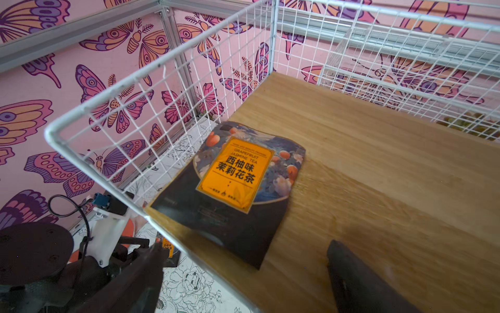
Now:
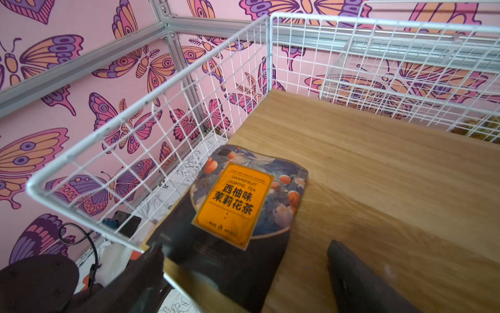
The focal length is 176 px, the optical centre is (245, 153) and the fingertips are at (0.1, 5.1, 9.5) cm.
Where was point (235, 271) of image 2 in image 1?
[238, 230]
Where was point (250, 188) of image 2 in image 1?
[252, 160]
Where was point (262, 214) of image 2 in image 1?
[264, 184]
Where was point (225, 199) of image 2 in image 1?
[228, 169]
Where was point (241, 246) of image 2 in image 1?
[244, 210]
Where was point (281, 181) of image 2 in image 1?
[281, 156]
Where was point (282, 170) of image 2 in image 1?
[282, 146]
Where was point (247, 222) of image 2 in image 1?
[249, 190]
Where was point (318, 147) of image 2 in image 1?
[315, 128]
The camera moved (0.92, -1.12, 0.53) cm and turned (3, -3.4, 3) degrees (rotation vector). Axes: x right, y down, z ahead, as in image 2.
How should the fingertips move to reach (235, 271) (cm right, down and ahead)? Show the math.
In image 1: (238, 230)
Lens distortion: small, but non-square pixels can throw off triangulation
Depth ≈ 9.2 cm
Right of the camera ≈ -0.5 cm
Down from the camera ≈ 5.7 cm
From the fingertips = (right, down, depth) − fingertips = (-0.5, 5.7, 9.2) − (0.1, 5.1, 9.5) = (-0.6, 0.6, -0.3) cm
Is that point where the fingertips would close? yes
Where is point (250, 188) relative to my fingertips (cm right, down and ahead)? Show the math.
In image 1: (252, 160)
Lens distortion: small, but non-square pixels can throw off triangulation
Depth ≈ 11.9 cm
Right of the camera ≈ 0.3 cm
Down from the camera ≈ 2.2 cm
From the fingertips = (right, down, depth) − fingertips = (0.3, 2.2, 11.9) − (0.1, 5.1, 9.5) = (0.2, -2.9, 2.4) cm
Is that point where the fingertips would close? no
